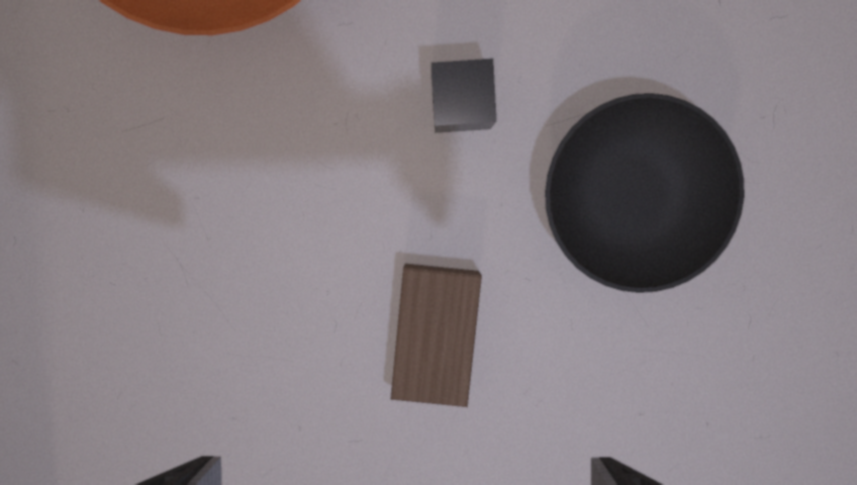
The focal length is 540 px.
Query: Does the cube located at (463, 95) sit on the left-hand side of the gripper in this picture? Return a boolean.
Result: false
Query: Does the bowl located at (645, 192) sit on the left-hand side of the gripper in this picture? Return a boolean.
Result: false
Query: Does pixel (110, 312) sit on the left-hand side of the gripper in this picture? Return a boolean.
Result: true
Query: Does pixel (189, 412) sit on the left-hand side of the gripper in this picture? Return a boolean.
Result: true
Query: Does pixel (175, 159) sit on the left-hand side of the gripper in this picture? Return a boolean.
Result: true
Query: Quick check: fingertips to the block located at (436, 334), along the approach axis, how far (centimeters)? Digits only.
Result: 18.4
